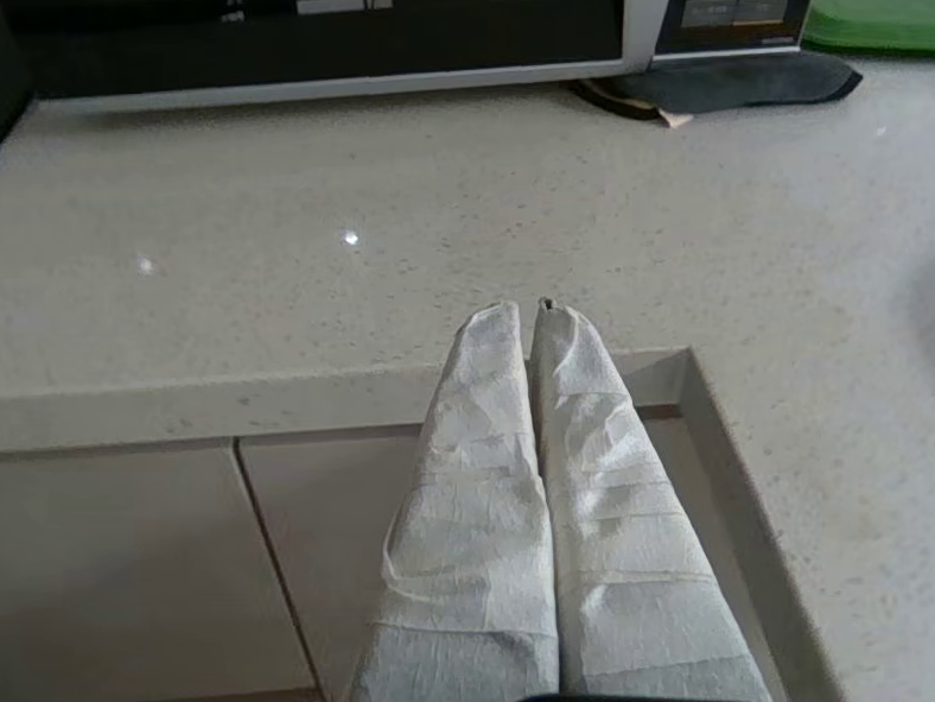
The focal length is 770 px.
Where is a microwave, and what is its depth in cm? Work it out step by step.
Position in the image: (157, 23)
Endpoints: (8, 25), (802, 25)
Size in pixels = 802 − 8 = 794 px
Physical size ≈ 45.5 cm
Distance = focal length × physical size / size in pixels = 770 × 45.5 / 794 = 44.1 cm
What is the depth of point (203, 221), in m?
0.41
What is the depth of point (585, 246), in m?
0.38
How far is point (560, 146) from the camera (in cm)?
44.8
